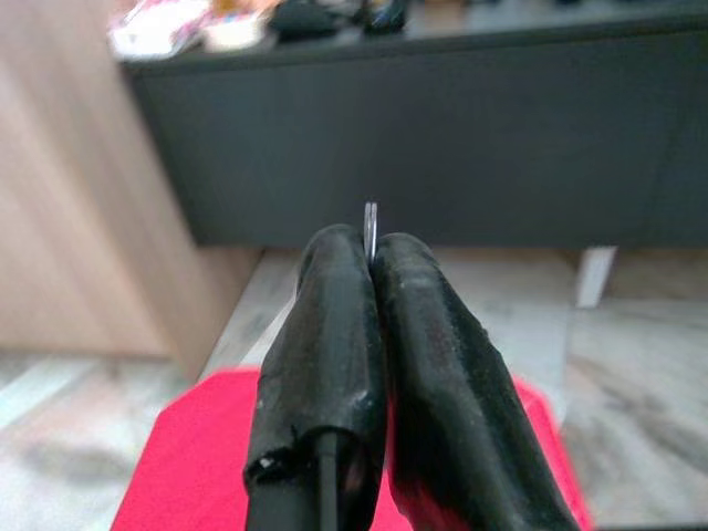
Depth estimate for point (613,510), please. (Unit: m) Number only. 0.607
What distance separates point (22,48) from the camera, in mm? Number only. 507
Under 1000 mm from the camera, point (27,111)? yes
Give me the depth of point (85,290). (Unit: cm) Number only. 71.7
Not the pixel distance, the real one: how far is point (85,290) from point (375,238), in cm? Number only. 76.3
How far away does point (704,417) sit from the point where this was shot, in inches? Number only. 27.3
